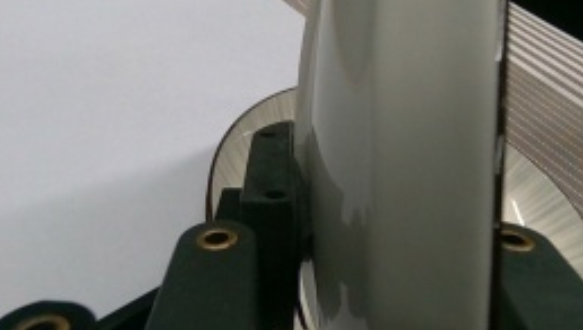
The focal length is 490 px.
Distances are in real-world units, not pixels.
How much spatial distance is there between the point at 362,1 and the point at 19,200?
0.683ft

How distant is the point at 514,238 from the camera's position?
80mm

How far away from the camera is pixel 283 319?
3.41 inches

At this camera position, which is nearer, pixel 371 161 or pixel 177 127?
pixel 371 161

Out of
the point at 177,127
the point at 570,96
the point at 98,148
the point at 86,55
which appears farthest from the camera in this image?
the point at 570,96

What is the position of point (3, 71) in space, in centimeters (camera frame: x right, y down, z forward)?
(-16.5, -5.4, 27.6)

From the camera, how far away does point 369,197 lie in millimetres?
61

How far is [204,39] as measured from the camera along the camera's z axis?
1.147ft

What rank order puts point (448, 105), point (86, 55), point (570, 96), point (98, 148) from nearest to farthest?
1. point (448, 105)
2. point (98, 148)
3. point (86, 55)
4. point (570, 96)

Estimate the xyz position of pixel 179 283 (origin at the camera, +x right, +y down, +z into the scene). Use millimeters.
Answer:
(-15, 16, 67)

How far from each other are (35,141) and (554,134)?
352mm

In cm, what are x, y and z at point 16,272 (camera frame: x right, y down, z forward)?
(-10.9, 4.2, 19.5)

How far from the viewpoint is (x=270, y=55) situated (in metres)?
0.355

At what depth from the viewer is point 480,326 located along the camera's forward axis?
6.1 centimetres

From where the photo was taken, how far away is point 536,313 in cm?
6.2

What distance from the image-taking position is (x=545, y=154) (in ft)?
1.140

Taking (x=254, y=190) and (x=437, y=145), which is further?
(x=254, y=190)

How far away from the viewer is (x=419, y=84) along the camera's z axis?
0.057 meters

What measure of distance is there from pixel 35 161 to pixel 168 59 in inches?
4.62

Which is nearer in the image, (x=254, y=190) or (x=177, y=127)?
(x=254, y=190)

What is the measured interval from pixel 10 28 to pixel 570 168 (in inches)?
15.22

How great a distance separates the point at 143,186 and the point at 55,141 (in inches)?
2.08

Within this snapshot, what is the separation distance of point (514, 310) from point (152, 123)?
24.2 cm
